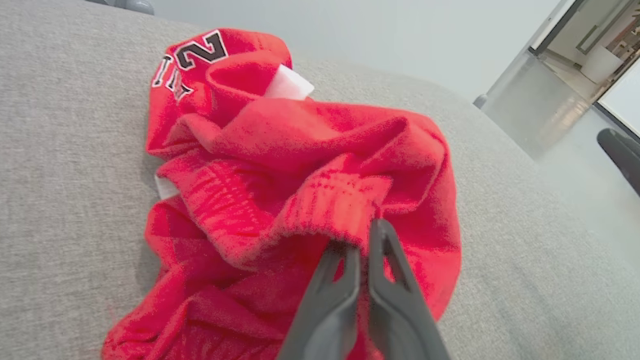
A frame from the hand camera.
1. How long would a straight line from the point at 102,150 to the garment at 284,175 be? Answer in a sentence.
In the real scene, the point at 102,150 and the garment at 284,175 are separated by 12.3cm, point to point.
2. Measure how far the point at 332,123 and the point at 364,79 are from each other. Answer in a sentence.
distance from the point at 332,123 to the point at 364,79 is roughly 35.8cm
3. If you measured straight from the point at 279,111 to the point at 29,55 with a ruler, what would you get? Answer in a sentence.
The distance from the point at 279,111 to the point at 29,55 is 19.1cm.
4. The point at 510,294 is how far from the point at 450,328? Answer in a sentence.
From the point at 450,328 to the point at 510,294 it is 8.7cm.
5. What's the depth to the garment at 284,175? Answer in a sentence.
The photo places the garment at 284,175 at a depth of 14.3cm.
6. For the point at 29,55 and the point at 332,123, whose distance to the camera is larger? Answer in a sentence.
Of the point at 29,55 and the point at 332,123, the camera is farther from the point at 29,55.
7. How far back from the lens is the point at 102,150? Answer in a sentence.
Along the camera's viewing axis, the point at 102,150 is 21.4cm out.
